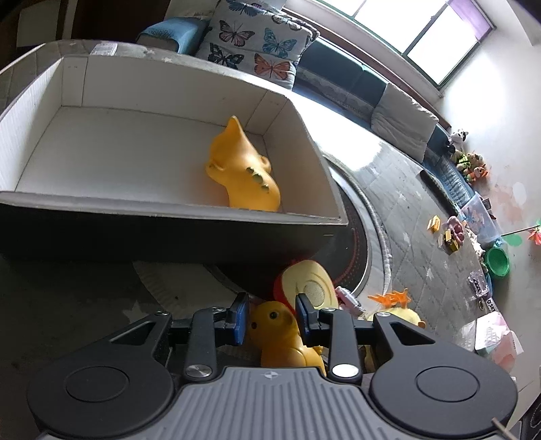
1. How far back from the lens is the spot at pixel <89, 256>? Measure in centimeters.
13.9 cm
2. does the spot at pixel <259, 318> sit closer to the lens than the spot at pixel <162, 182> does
Yes
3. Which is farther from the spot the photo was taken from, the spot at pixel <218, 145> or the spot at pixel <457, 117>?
The spot at pixel <457, 117>
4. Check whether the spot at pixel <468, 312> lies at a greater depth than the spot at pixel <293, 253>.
Yes
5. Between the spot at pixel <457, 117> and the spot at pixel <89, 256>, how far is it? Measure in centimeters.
303.4 cm
